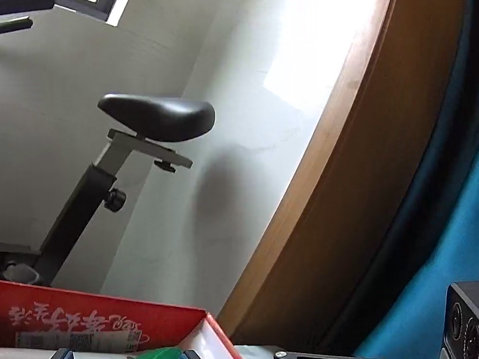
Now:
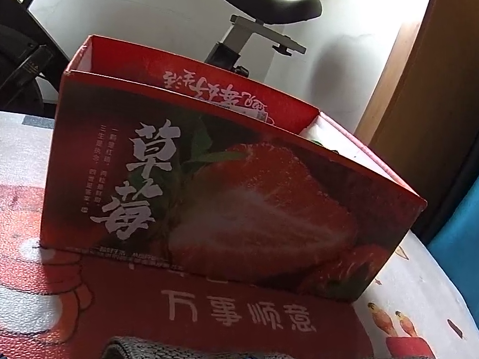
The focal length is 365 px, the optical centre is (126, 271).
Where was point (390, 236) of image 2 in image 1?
out of view
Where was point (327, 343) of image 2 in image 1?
out of view
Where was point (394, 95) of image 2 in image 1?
[295, 231]
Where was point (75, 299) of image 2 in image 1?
out of view
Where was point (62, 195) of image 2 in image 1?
out of view
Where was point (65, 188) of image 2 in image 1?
out of view
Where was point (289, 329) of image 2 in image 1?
out of view
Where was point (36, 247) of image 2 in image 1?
out of view
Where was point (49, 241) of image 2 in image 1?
out of view
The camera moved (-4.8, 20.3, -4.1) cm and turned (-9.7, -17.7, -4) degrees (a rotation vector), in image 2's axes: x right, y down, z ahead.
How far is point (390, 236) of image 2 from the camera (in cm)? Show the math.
Match in image 1: out of view, so can't triangulate
Depth by eye ≈ 25.6 cm
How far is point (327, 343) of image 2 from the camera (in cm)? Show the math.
Match in image 1: out of view, so can't triangulate
Depth by eye ≈ 26.6 cm
